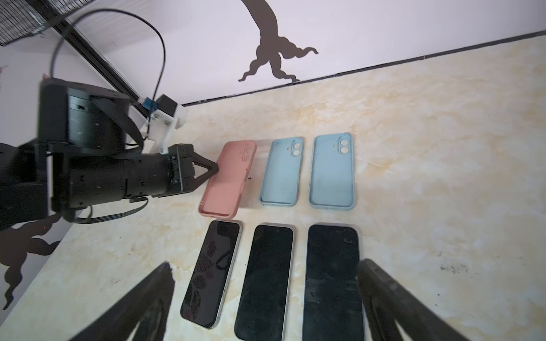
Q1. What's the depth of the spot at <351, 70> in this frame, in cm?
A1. About 52.2 centimetres

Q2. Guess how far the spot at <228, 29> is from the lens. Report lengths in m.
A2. About 0.522 metres

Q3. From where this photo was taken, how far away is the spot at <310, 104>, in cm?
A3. About 47.7 centimetres

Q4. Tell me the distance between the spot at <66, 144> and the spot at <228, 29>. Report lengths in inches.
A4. About 18.9 inches

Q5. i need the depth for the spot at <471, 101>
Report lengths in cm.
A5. About 33.5 centimetres

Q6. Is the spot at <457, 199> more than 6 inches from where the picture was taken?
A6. Yep

